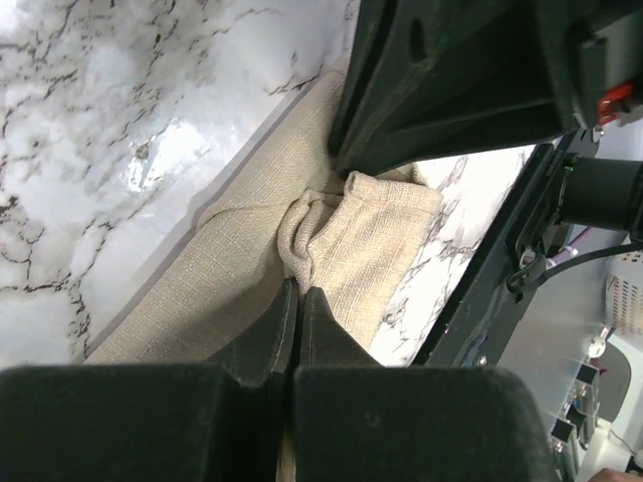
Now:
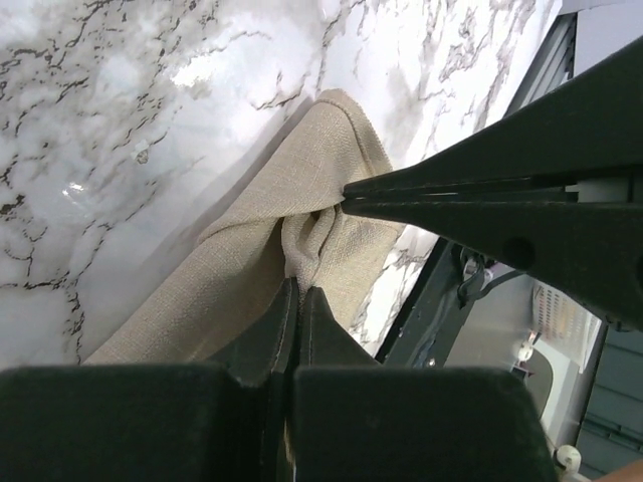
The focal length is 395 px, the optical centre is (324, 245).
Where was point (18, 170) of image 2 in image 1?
[9, 171]
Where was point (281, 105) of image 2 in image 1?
[298, 89]
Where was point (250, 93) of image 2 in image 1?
[261, 77]
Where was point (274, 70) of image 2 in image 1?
[288, 50]
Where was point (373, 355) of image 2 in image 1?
[414, 353]
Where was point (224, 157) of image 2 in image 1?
[234, 148]
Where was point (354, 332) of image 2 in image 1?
[390, 330]
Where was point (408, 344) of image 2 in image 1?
[455, 341]
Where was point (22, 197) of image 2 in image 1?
[15, 198]
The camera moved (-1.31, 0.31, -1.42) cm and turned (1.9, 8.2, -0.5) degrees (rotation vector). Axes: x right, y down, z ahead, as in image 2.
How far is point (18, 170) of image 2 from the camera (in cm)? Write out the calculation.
Match in image 1: (9, 171)
Lens distortion: small
Corrected for the turn = (9, 171) rotated by (-1.9, -8.2, 0.5) degrees = (-93, 172)
Disparity in x = -93 - 18 = -111 px
Pixels from centre = -93 - 324 = -417 px
Depth = (focal length * move right - pixels from centre * move ahead) / disparity = (395 * (-1.31) - (-417) * (-1.42)) / (-111) = (-517.45 - 592.14) / (-111) = -1109.59 / (-111) = 10.0 cm
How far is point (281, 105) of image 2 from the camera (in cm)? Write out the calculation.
Match in image 1: (298, 89)
Lens distortion: small
Corrected for the turn = (298, 89) rotated by (-1.9, -8.2, 0.5) degrees = (242, 101)
Disparity in x = 242 - 281 = -39 px
Pixels from centre = 242 - 324 = -82 px
Depth = (focal length * move right - pixels from centre * move ahead) / disparity = (395 * (-1.31) - (-82) * (-1.42)) / (-39) = (-517.45 - 116.44) / (-39) = -633.89 / (-39) = 16.3 cm
